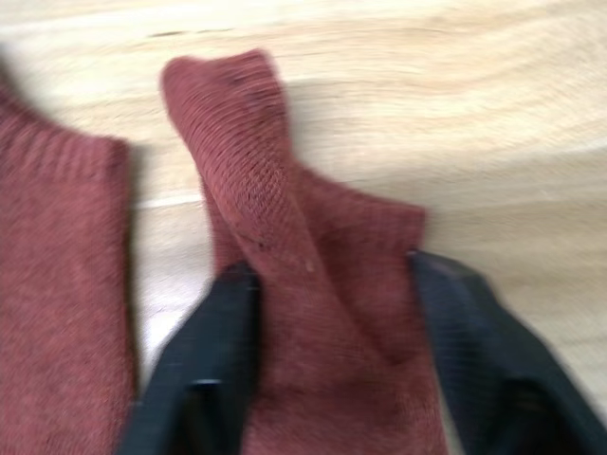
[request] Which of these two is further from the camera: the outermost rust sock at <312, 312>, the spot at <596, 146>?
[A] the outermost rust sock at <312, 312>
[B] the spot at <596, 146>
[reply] [B]
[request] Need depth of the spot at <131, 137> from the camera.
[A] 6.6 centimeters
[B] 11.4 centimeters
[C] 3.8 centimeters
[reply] [B]
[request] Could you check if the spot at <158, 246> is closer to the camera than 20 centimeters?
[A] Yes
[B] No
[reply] [A]
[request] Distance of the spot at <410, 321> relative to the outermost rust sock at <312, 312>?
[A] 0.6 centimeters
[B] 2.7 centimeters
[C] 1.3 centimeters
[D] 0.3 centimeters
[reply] [B]
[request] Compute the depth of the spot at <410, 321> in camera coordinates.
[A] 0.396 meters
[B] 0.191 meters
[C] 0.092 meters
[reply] [C]
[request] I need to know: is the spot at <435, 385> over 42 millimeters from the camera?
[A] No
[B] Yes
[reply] [B]
